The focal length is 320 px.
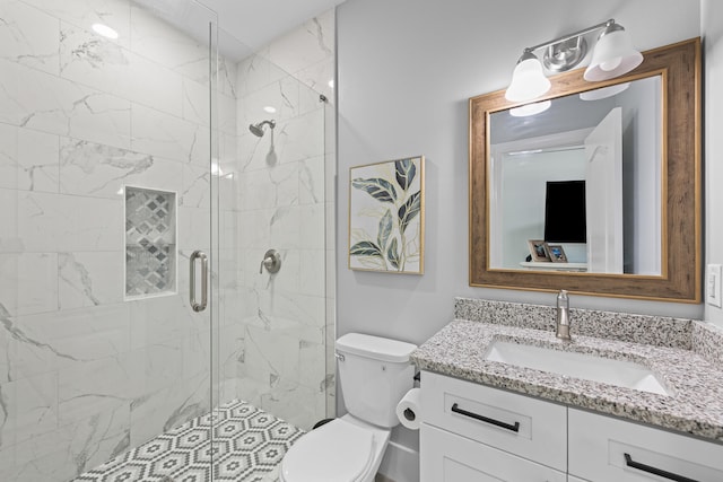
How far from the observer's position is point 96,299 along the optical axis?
1435 mm

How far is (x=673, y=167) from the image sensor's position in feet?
3.40

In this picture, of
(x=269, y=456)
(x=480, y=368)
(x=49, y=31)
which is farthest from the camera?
(x=269, y=456)

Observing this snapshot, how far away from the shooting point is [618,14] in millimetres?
1132

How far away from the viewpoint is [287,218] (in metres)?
1.81

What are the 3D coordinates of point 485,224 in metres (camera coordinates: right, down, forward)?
(0.53, -0.07, 1.38)

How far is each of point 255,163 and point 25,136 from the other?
34.4 inches

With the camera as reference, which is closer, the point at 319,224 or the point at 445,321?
the point at 445,321

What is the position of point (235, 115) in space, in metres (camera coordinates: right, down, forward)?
(-0.65, -0.65, 1.66)

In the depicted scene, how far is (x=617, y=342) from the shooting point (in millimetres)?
1092

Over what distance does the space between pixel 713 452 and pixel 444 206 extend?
1.08 m

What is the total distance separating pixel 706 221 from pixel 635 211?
17 cm

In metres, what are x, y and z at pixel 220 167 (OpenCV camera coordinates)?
(-0.70, -0.36, 1.60)

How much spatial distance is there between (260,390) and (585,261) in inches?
68.2

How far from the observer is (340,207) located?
188cm

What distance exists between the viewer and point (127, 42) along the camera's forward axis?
148 centimetres

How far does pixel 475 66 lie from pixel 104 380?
2.20m

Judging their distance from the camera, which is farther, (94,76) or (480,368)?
(94,76)

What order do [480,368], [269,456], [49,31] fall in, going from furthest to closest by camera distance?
[269,456] > [49,31] > [480,368]

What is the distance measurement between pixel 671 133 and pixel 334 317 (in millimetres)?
1654

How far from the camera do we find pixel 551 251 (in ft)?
4.13

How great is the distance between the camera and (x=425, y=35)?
1549mm
